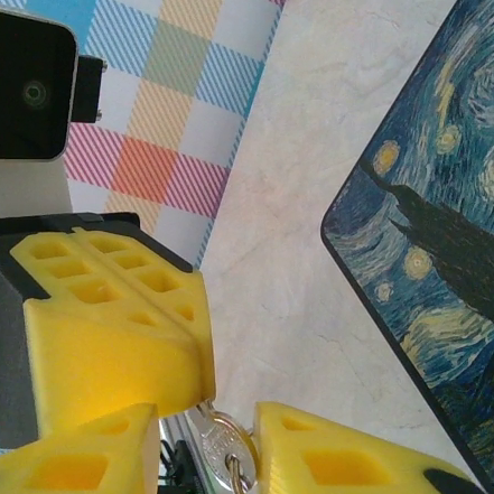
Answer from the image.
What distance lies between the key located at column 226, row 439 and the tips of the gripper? 6 mm.
